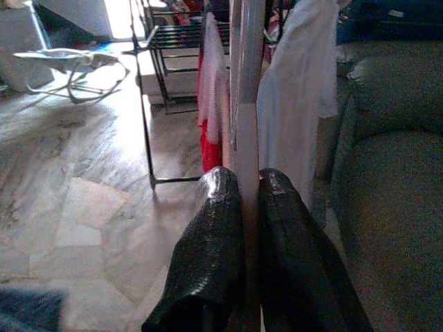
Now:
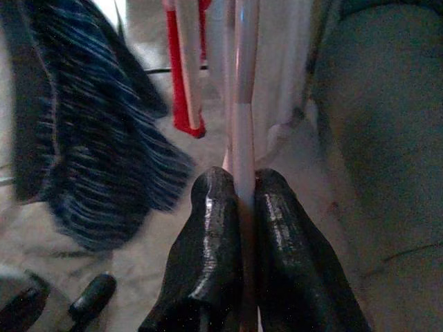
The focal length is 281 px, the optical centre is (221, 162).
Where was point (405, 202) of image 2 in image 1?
out of view
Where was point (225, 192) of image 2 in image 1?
on the gripper
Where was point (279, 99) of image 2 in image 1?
hidden
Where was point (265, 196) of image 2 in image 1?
on the gripper
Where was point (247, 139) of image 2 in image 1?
moved
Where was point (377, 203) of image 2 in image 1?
out of view
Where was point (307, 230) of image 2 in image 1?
on the gripper
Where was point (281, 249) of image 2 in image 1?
on the gripper
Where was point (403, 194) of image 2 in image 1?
out of view
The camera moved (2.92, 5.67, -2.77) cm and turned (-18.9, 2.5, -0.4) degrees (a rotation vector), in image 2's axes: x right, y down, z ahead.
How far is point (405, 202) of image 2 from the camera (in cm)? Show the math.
Match in image 1: out of view, so can't triangulate
Depth by eye ≈ 45.2 cm
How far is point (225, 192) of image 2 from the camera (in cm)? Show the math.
Match in image 1: it moves with the camera, so can't triangulate
Depth by eye ≈ 7.6 cm
